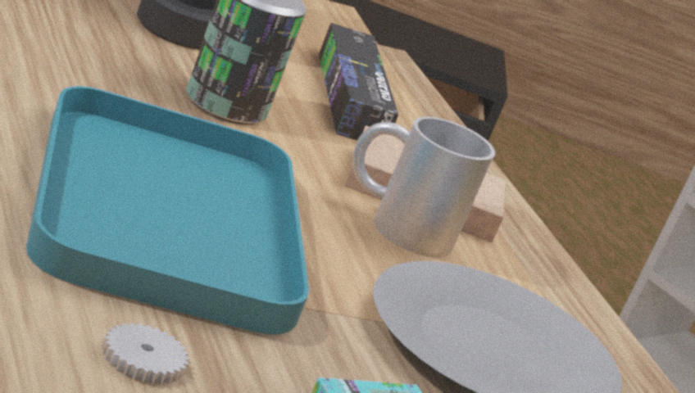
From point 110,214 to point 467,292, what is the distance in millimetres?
275

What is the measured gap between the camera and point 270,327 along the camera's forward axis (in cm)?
103.0

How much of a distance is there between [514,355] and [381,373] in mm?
127

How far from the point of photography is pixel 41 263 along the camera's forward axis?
1001 mm

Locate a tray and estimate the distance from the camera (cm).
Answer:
(170, 212), 113.2 cm

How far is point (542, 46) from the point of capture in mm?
4367

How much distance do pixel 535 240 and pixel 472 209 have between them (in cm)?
8.1

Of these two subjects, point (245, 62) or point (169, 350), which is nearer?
point (169, 350)

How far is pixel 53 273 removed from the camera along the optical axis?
99.9cm

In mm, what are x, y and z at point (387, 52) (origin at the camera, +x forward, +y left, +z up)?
(1648, -42, 152)

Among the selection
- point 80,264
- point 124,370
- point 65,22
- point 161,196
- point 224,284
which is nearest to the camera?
point 124,370

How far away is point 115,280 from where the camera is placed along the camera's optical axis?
1.002m

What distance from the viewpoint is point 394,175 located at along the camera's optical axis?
1230 millimetres

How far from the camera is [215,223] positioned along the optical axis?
3.750 feet

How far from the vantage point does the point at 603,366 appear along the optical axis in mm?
1136

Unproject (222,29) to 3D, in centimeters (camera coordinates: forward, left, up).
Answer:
(129.9, 10.4, 13.9)

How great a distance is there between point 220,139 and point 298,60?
29.2cm

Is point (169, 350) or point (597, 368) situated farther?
point (597, 368)

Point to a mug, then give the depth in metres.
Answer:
(426, 182), 1.204 metres
